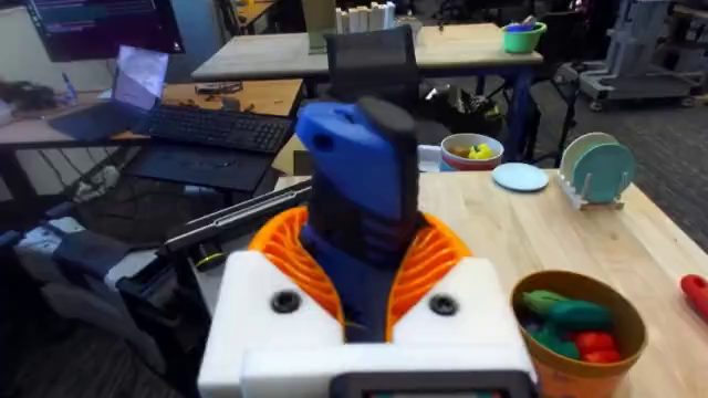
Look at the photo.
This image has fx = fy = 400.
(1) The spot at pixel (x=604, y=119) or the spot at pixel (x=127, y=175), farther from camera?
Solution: Of the two, the spot at pixel (x=604, y=119) and the spot at pixel (x=127, y=175), the farther is the spot at pixel (x=604, y=119).
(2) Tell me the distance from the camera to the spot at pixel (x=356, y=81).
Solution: The camera's distance to the spot at pixel (x=356, y=81) comes out to 2.04 m.
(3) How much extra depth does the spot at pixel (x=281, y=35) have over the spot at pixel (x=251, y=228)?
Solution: Along the optical axis, the spot at pixel (x=281, y=35) is offset behind the spot at pixel (x=251, y=228) by 2.63 m.
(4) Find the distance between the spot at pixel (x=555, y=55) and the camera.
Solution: The spot at pixel (x=555, y=55) appears at a camera distance of 2.94 m.
